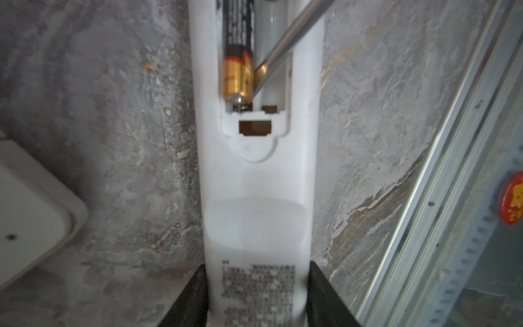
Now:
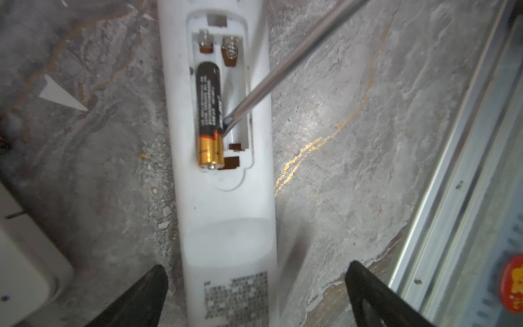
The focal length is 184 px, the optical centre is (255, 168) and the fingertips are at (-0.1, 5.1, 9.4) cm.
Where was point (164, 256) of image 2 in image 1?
[187, 189]
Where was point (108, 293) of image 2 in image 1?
[131, 233]
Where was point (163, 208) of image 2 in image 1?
[180, 133]
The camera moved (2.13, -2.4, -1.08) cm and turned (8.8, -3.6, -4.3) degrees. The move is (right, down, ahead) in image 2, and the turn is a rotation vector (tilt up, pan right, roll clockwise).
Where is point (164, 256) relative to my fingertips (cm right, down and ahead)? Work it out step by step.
Same point in image 1: (187, 189)
Lens distortion: small, but non-square pixels can throw off triangulation
Depth ≈ 10.1 cm
Right of the camera ≈ -5.0 cm
Down from the camera ≈ 4.5 cm
From the fingertips = (right, down, depth) - fingertips = (-5.0, 4.5, 10.1) - (-0.1, 5.1, 9.4) = (-4.9, -0.6, 0.7) cm
Between the fingers? maybe
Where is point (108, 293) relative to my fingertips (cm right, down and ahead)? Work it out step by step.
Same point in image 1: (131, 233)
Lens distortion: small
Without the rotation = (131, 233) rotated by (-8.8, 3.6, 4.3) degrees = (134, 254)
Parallax in y = 254 - 293 = -39 px
Pixels from centre = 254 - 168 = 86 px
Depth = (focal length × move down - pixels from centre × move ahead) / parallax = (184 × (-2.4) - 86 × (-1.08)) / (-39) = (-441.6 - (-92.88)) / (-39) = -348.72 / (-39) = 8.9 cm
Right of the camera ≈ -7.2 cm
Down from the camera ≈ 5.7 cm
From the fingertips = (right, down, depth) - fingertips = (-7.2, 5.7, 8.9) - (-0.1, 5.1, 9.4) = (-7.1, 0.6, -0.5) cm
Between the fingers? no
